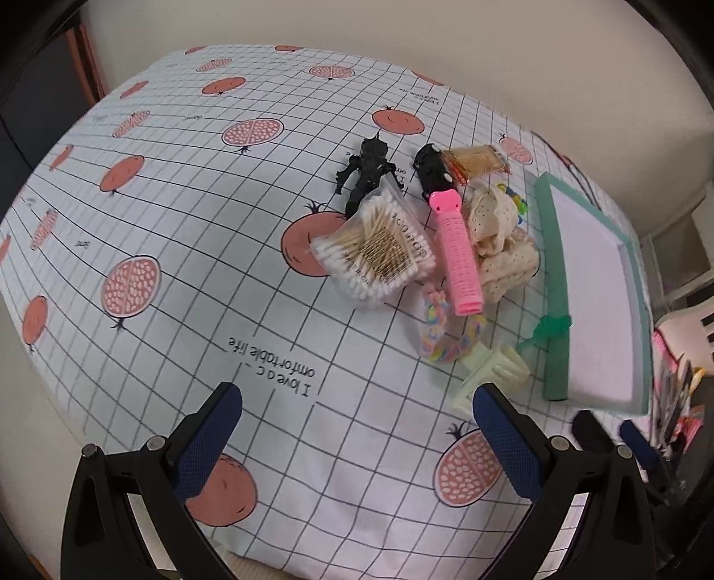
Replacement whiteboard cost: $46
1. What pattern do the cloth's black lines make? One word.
grid
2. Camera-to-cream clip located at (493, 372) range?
It's roughly 15.0 cm from the lens.
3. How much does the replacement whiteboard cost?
$46
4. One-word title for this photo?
Clutter
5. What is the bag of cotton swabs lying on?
the tablecloth
